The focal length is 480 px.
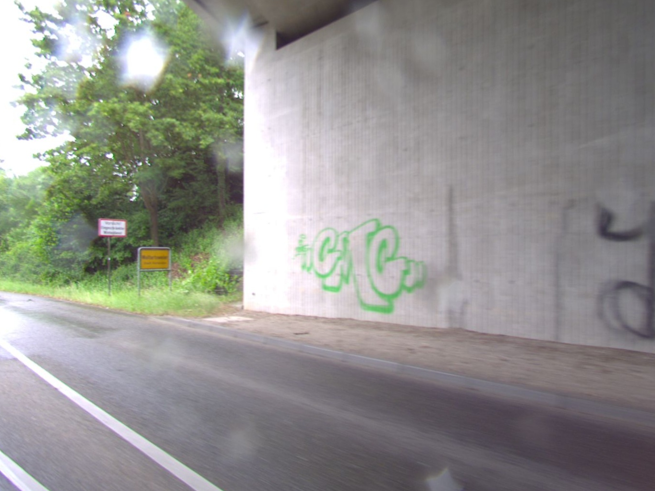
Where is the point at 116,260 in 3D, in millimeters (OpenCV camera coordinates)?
(-10283, 751, 24165)

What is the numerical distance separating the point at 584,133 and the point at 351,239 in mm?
4927

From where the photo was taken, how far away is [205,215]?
26.2 meters

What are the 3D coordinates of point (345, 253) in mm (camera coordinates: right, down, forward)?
(408, 171, 10305)

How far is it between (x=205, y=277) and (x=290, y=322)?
716 cm

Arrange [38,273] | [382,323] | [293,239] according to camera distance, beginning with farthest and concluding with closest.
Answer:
[38,273], [293,239], [382,323]

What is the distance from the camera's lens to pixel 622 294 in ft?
20.6

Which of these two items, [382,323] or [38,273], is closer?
[382,323]

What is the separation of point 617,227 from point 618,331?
139 centimetres

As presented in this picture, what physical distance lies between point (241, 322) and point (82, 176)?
11.8 metres

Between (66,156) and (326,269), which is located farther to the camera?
(66,156)

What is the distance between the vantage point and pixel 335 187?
10546 mm

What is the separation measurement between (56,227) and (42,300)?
4.43m

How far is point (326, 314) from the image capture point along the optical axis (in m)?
10.7

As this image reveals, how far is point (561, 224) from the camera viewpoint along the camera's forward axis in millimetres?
6878

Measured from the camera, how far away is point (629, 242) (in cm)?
624

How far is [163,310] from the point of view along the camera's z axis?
489 inches

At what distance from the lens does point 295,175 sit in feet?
38.5

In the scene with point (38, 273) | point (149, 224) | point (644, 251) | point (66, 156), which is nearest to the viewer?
point (644, 251)

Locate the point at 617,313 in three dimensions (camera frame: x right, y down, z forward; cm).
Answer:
(396, 90, 629)

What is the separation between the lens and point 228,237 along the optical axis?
20887 mm

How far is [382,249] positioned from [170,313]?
19.6 ft

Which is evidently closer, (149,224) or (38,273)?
(149,224)
